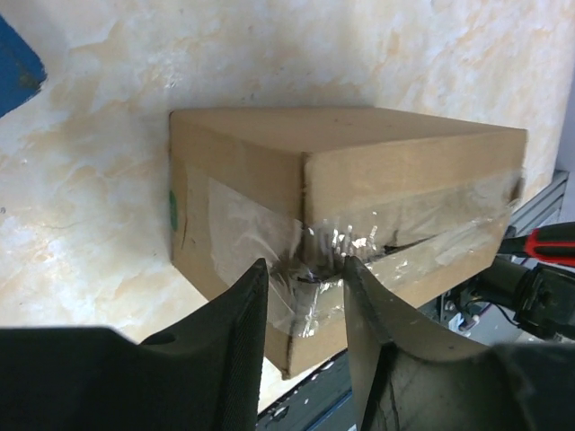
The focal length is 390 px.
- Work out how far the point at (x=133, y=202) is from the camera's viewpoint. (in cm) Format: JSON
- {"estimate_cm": 21.9}
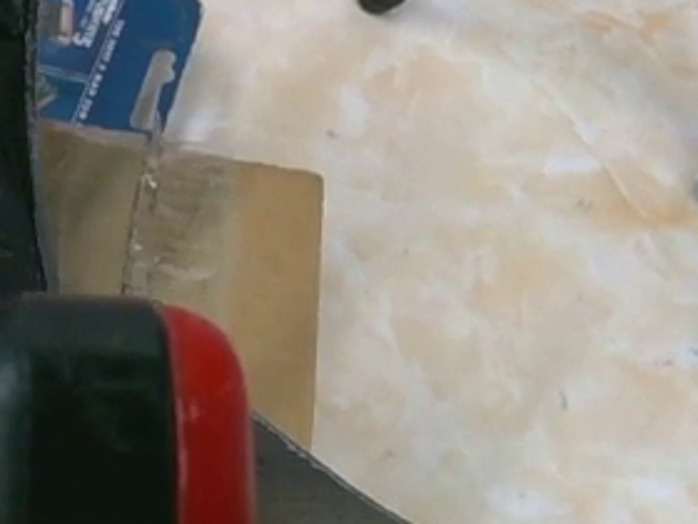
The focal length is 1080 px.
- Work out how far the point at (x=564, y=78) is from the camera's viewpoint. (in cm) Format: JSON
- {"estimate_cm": 48.0}
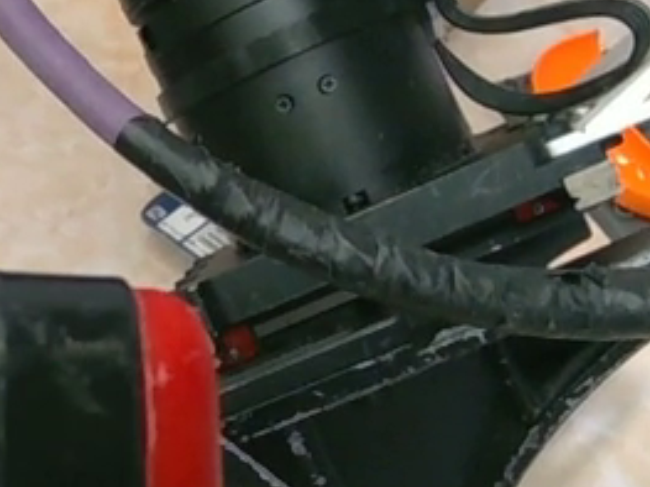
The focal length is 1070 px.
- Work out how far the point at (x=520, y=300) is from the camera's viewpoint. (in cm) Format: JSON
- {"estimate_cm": 15.7}
